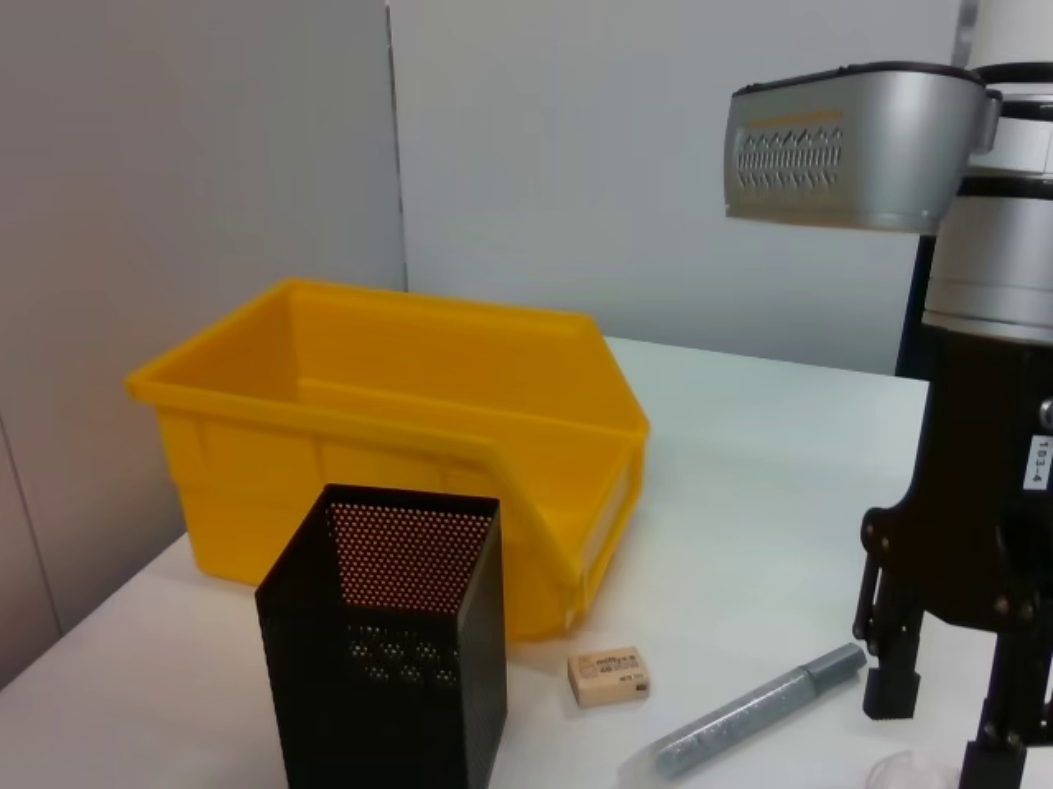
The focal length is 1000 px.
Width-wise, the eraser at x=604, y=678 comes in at 2 cm.
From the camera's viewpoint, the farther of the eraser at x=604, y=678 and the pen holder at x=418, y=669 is the eraser.
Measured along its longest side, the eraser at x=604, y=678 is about 3 cm.
